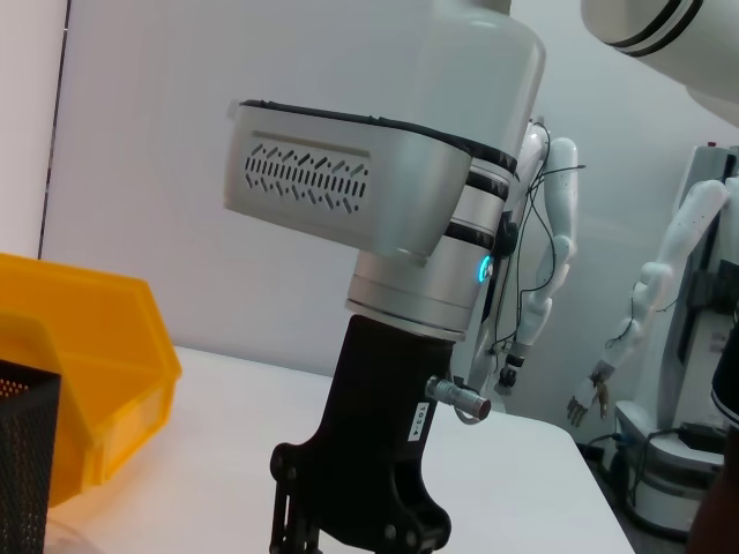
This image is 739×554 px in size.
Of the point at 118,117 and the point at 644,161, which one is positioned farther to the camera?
the point at 644,161

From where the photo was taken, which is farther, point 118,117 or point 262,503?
point 118,117

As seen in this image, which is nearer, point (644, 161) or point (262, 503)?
point (262, 503)

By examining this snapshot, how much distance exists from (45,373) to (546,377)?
9.007ft

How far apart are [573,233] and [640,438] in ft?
2.618

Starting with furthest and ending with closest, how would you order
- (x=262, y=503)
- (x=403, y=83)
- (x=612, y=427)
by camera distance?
(x=612, y=427) → (x=403, y=83) → (x=262, y=503)

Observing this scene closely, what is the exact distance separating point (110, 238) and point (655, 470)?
2122mm

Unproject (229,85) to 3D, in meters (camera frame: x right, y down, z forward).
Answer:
(-0.139, -0.203, 0.741)

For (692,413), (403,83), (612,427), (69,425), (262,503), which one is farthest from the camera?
(612,427)

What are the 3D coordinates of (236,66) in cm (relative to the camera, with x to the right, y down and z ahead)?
(-13.1, -22.3, 73.8)

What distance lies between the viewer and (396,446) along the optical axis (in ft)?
0.916

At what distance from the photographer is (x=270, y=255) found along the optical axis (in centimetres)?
76.5

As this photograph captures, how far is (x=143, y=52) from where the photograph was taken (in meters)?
0.741

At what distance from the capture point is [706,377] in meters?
2.469

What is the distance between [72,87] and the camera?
75.0 cm

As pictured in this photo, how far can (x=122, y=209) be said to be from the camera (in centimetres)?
76.7

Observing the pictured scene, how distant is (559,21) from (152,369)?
101.23 inches

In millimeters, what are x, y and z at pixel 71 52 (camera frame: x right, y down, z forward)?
(-304, -239, 745)

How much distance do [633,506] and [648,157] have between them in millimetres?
1293

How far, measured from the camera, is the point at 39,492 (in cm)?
31.4

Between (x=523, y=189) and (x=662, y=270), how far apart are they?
1.757 ft

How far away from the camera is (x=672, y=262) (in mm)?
2341

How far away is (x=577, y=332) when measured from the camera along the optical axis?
9.353ft
